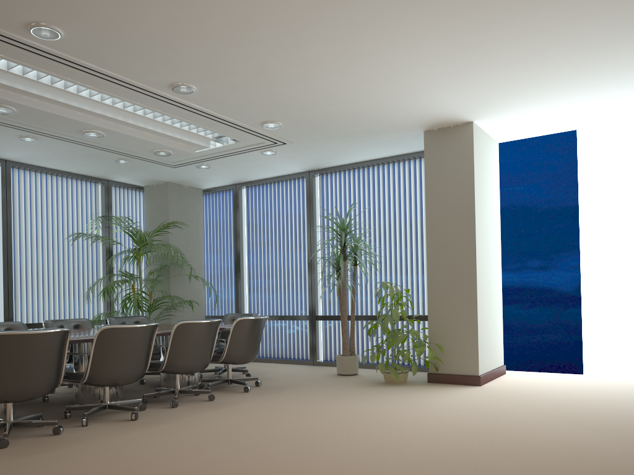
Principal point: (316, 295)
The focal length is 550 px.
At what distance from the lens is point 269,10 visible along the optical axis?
3.77m

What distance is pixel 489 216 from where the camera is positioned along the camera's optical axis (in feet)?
22.1

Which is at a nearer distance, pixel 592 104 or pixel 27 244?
pixel 592 104

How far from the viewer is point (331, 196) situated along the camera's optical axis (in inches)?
334

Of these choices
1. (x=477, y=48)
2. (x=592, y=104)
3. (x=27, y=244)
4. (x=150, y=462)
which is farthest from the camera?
(x=27, y=244)

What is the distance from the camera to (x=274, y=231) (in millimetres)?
9104

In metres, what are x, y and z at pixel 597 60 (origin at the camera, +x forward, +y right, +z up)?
(4.69, 2.41, 2.02)

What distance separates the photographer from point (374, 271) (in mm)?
8026

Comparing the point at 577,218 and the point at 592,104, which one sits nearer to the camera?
the point at 592,104

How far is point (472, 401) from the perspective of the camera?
17.5 feet

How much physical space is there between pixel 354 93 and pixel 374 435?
3.26m

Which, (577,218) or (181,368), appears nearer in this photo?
(181,368)

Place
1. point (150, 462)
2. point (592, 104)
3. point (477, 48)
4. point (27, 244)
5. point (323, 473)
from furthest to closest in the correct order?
point (27, 244), point (592, 104), point (477, 48), point (150, 462), point (323, 473)

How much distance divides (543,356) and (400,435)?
29.4 metres

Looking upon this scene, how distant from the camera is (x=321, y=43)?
4.28m

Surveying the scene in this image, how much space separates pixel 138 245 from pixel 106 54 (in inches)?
165

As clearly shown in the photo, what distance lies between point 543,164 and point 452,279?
2784cm

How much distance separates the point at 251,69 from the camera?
4.73m

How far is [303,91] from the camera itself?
5247 mm

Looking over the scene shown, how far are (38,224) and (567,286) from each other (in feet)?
94.6

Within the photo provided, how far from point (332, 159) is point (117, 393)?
14.2 feet

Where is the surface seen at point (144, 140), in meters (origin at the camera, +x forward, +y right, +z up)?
(6.12, -1.93, 1.74)

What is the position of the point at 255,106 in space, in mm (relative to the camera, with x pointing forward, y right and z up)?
(5642, -637, 1953)
